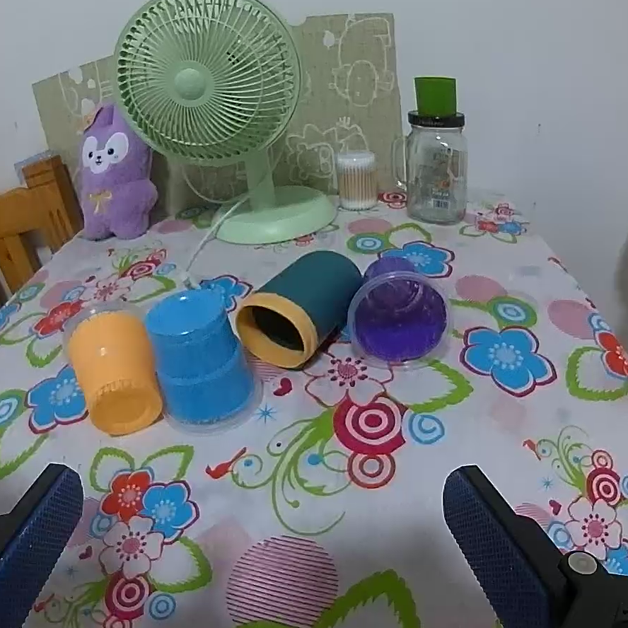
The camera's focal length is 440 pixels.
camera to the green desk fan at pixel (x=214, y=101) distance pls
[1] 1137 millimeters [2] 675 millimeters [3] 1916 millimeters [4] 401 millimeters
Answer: 4
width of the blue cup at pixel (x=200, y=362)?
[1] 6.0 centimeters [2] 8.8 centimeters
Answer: 1
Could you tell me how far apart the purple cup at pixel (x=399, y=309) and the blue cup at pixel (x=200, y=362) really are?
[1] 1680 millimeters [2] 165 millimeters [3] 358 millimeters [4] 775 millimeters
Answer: 2
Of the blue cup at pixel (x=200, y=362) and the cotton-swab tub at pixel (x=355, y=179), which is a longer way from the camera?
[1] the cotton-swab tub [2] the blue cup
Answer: 1
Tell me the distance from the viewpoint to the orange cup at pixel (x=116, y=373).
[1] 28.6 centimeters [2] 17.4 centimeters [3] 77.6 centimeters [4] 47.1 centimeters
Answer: 1
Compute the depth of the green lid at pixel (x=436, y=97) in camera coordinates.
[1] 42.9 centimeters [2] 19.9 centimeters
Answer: 1
